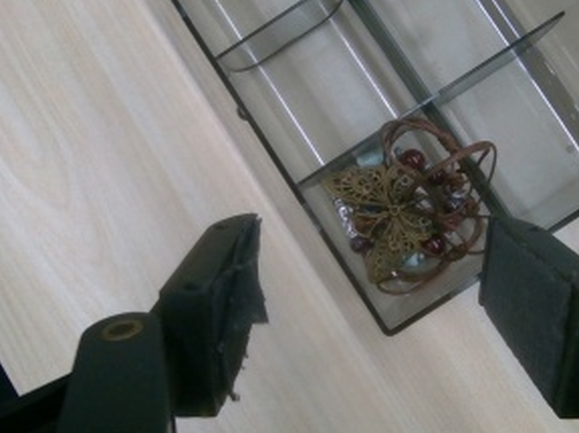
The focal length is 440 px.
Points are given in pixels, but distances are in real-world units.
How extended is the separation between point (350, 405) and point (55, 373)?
0.435ft

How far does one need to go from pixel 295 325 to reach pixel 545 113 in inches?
5.57

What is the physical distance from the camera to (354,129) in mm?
189

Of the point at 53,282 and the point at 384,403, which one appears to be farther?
the point at 53,282

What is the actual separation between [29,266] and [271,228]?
0.368 ft

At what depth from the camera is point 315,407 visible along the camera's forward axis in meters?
0.19

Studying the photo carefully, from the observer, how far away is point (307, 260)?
0.19 metres

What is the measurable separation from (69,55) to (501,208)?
0.20 metres

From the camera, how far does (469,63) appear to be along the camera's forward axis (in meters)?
0.18

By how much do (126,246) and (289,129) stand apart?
9.0 cm

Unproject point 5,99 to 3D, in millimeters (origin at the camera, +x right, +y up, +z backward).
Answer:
(-130, 54, -213)

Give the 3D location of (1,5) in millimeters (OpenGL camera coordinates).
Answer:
(-132, 98, -214)

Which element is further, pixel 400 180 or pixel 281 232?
pixel 281 232

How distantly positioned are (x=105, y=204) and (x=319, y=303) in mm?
106

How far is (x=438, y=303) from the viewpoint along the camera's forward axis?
0.457 feet

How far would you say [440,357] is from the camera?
0.601ft

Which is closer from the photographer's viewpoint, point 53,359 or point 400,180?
point 400,180

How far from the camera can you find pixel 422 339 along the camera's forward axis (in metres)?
0.18

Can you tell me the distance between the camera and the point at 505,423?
179mm

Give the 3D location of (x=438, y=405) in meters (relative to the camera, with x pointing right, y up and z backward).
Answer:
(0.064, -0.082, -0.183)

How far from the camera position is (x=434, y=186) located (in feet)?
0.56
